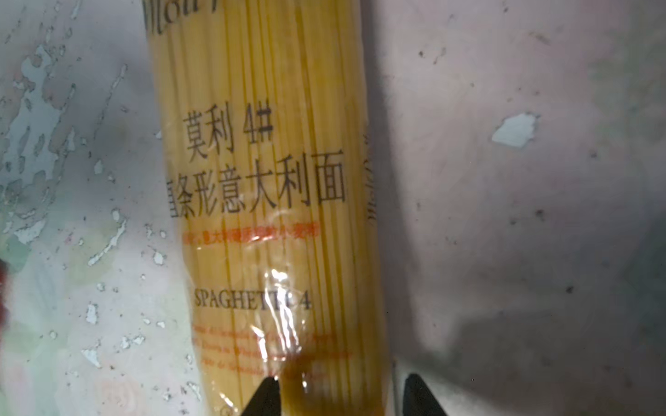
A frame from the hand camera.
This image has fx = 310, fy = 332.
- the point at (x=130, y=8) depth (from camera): 0.15 meters
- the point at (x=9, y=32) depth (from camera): 0.18 meters
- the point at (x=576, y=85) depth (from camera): 0.09 meters
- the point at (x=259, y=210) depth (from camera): 0.09 meters
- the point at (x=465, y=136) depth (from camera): 0.10 meters
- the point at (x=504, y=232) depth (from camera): 0.10 meters
